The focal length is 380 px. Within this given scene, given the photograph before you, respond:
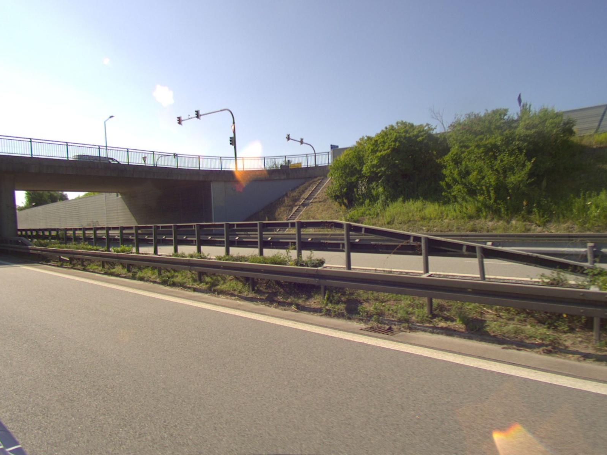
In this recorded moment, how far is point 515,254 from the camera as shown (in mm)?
6345

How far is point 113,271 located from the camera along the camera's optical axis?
12.6 m

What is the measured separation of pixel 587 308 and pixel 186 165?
31.9 metres

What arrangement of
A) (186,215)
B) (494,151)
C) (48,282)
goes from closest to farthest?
(48,282) → (494,151) → (186,215)

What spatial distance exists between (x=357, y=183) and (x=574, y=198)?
1300cm

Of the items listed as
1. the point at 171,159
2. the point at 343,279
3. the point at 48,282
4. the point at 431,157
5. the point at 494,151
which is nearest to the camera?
the point at 343,279

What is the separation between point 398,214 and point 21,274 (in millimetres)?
19676

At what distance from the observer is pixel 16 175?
80.3 feet

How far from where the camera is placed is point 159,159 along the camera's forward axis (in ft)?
101

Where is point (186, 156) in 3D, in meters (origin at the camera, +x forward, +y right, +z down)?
(32.54, -10.27, -6.03)

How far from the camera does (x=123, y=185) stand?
34.9 metres

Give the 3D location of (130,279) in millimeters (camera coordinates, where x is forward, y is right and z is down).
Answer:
(11552, -5422, 1574)

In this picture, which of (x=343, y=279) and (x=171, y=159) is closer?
(x=343, y=279)

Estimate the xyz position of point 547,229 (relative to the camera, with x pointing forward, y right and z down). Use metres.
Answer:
(18.69, 11.56, 0.10)

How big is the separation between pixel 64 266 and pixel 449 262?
49.5 feet

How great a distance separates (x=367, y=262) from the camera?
1068 cm

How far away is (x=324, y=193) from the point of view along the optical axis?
32104 millimetres

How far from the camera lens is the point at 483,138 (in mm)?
21709

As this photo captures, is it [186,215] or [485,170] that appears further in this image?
[186,215]

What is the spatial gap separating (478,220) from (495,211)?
95 centimetres

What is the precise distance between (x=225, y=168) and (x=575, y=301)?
3278cm

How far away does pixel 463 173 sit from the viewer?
22.2m
